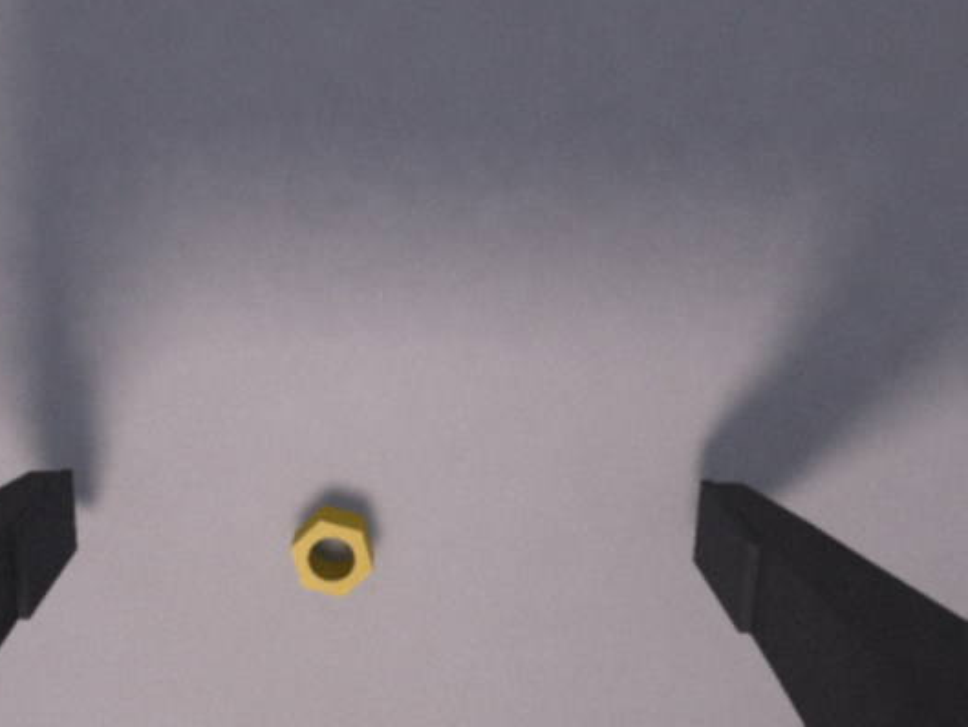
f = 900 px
**Shift needed to aim at the surface at 566,41, excluding any forward motion?**
Shift 2.9 centimeters to the right and 7.9 centimeters up.

**Shift needed to aim at the nut, excluding any forward motion?**
Shift 1.1 centimeters to the left and 1.2 centimeters down.

**Shift needed to aim at the surface at 284,403, excluding any forward motion?**
Shift 1.8 centimeters to the left and 1.7 centimeters up.

**Shift needed to aim at the surface at 180,57, excluding any forward motion?**
Shift 3.4 centimeters to the left and 7.6 centimeters up.

**From the fingertips, how far forward (along the gripper axis) is the surface at 566,41?**
The surface at 566,41 is 0.9 centimeters ahead.

**How far forward along the approach axis does the surface at 284,403 sit relative to the gripper's fingertips?**
Roughly 0.8 centimeters ahead of the tips.

